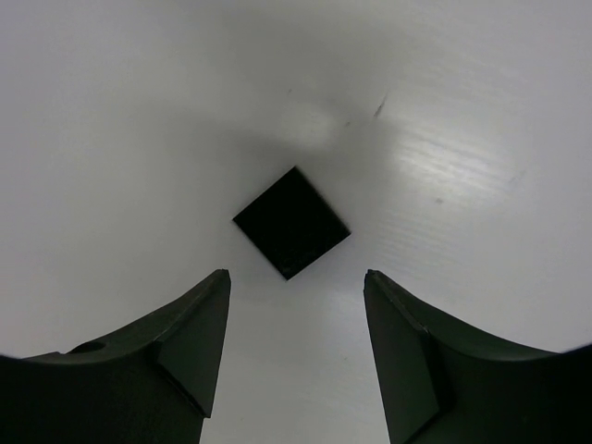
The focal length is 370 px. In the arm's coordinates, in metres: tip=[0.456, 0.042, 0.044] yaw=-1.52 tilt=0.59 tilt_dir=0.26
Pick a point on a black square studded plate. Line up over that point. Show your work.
Black square studded plate: pixel (289, 222)
Spot straight below the gripper: (310, 236)
Offset right in the image ≈ -0.012 m
Offset up in the image ≈ 0.008 m
Image right, in the arm's axes = (cos(yaw), sin(yaw)) = (cos(-1.52), sin(-1.52)) = (0.051, -0.999)
Image up, in the arm's axes = (-sin(yaw), cos(yaw)) = (0.999, 0.051)
Move = offset right · image right + offset up · image up = -0.012 · (0.051, -0.999) + 0.008 · (0.999, 0.051) = (0.007, 0.012) m
Target = tip + move = (0.456, 0.042) + (0.007, 0.012) = (0.463, 0.054) m
Length of the move = √(0.007² + 0.012²) = 0.014 m
Lined up already (within 0.02 m)? 0.014 < 0.02, so yes
